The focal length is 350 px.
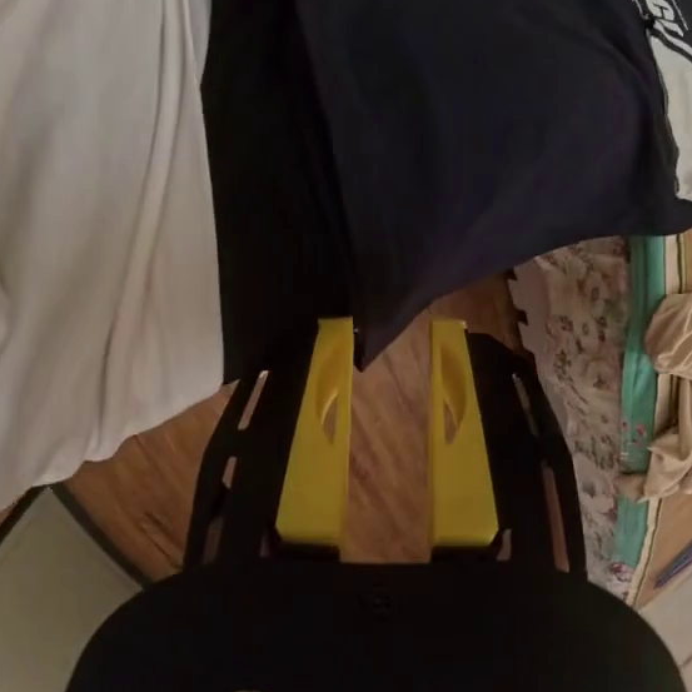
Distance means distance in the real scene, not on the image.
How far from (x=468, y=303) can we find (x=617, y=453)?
0.48 m

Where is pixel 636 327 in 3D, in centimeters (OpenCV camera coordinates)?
(35.1, -1.9, 33.4)

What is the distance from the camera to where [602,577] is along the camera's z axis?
63.9cm

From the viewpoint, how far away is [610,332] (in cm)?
40.1

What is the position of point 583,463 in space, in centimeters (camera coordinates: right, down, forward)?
(49.6, 25.7, 61.3)

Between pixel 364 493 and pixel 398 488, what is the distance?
0.10 m

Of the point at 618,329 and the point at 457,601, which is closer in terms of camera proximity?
the point at 457,601

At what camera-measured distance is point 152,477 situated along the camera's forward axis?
0.90 meters

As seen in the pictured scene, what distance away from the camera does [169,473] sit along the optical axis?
897mm

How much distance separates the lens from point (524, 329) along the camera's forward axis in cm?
80.5

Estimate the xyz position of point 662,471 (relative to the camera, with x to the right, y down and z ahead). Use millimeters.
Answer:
(471, 199, 373)

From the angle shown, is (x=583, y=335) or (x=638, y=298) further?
(x=583, y=335)

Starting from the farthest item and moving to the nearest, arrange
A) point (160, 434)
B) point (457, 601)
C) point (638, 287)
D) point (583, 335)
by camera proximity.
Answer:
point (160, 434), point (583, 335), point (638, 287), point (457, 601)

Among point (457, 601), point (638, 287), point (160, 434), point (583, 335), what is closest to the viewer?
point (457, 601)

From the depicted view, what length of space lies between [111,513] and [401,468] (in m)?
0.93

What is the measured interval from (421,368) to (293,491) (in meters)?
0.83

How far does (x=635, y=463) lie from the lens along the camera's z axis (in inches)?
16.85

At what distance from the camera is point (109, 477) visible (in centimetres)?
88.6

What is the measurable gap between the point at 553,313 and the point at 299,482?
61.0cm

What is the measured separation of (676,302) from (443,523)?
1.375ft

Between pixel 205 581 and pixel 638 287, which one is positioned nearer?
pixel 205 581

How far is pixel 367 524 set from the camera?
104.3cm

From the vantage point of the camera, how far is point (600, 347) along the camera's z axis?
0.44 m
